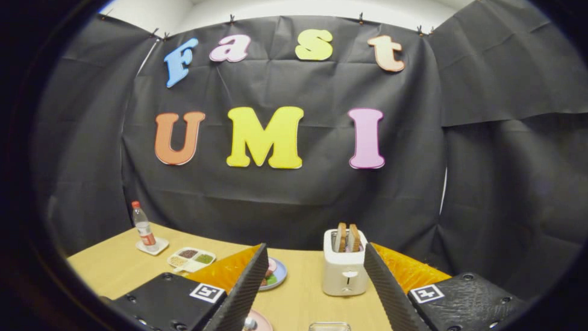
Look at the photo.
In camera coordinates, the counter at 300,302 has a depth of 39.3 centimetres.
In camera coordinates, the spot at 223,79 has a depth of 84.9 centimetres.
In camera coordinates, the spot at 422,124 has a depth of 76.9 centimetres.
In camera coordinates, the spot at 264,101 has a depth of 85.0 centimetres.
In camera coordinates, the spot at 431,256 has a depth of 71.4 centimetres.
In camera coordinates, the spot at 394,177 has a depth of 80.8 centimetres.
